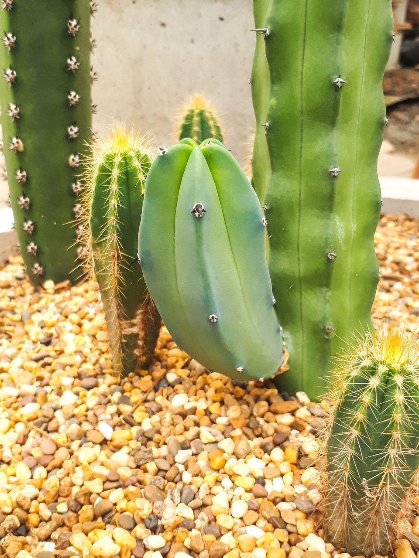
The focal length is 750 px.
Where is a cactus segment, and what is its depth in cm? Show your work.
Location: (121, 248)
Endpoints: (112, 133), (131, 370)
Size in the image = sqrt((131 - 112)^2 + (370 - 133)^2) = 238 px
Physical size ≈ 23.0 cm
Distance = focal length * physical size / size in the image = 750 * 23.0 / 238 = 72.5 cm
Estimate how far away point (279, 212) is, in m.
0.731
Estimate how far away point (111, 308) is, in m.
0.747
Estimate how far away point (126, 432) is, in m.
0.733
